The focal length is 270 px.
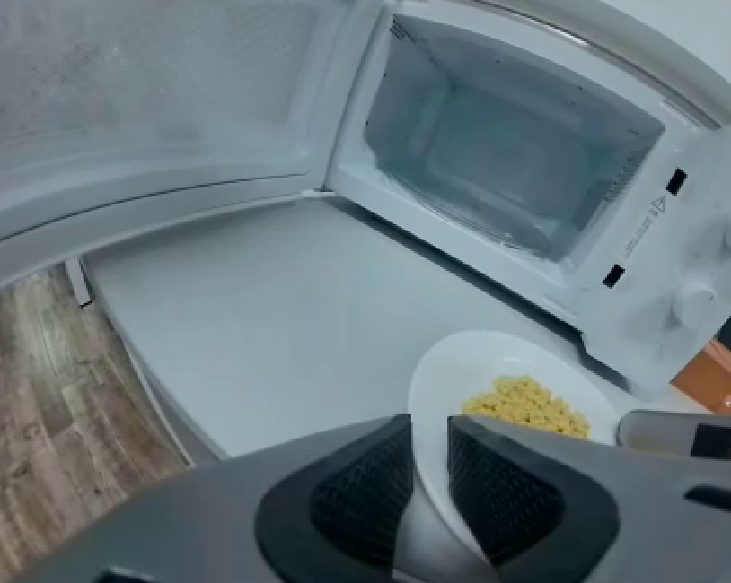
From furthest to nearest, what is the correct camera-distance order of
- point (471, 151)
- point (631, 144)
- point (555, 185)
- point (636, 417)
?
1. point (471, 151)
2. point (555, 185)
3. point (631, 144)
4. point (636, 417)

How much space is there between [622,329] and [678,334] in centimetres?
5.5

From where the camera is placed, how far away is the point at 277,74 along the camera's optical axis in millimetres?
191

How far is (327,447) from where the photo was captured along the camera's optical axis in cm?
8.5

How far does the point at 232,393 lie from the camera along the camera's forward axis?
0.124m

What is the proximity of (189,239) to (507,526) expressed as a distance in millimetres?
255

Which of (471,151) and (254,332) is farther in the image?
(471,151)

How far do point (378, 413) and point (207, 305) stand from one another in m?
0.117

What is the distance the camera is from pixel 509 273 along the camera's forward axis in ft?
0.792

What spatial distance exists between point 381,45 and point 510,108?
284mm

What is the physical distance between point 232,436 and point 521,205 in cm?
52.4

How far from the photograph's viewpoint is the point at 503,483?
6.8 cm

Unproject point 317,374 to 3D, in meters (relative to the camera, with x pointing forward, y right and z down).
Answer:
(0.145, -0.027, 0.044)

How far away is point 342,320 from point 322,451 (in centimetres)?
10.5

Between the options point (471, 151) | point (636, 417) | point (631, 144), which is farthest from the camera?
point (471, 151)

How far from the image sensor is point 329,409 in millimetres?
130

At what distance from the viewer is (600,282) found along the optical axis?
0.191m

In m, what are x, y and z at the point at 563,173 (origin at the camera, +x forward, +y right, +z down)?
(0.366, 0.334, -0.213)

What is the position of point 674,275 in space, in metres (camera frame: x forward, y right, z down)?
(0.127, 0.239, -0.013)

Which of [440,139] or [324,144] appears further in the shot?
[440,139]

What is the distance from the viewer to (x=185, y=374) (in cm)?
12.4

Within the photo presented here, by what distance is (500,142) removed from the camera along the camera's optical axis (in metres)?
0.411
